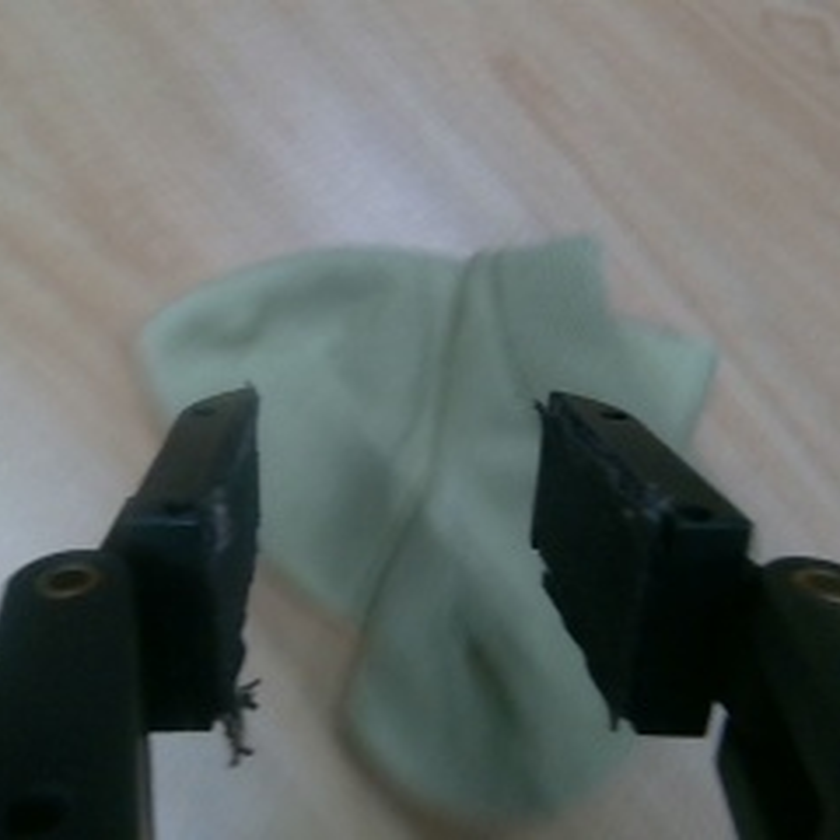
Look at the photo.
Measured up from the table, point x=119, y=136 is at 0 mm.
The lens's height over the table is 144 mm.
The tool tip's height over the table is 33 mm.
